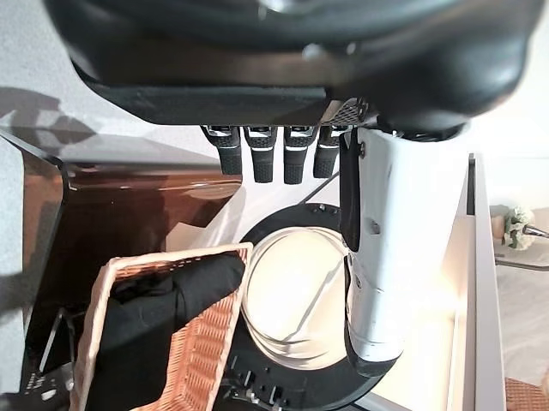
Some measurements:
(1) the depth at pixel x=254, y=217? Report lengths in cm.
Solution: 115.1 cm
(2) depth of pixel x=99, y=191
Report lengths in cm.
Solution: 31.6 cm
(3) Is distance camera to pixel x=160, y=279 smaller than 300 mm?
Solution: No
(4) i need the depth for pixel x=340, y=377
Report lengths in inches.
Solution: 19.0 in
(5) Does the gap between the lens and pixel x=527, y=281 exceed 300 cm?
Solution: No
